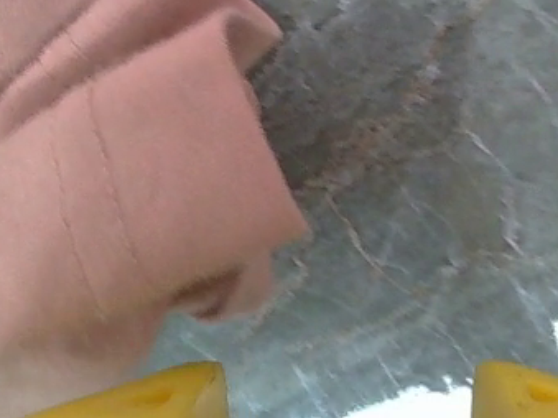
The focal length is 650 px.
side-to-side offset of the cloth near [13, 303] from fingertips -> I'd say 1.8 inches left.
How far do you have to raise or lower the gripper, in its own frame, to point straight at the cloth near [13, 303]? -> Shift 0.6 inches up to line up.
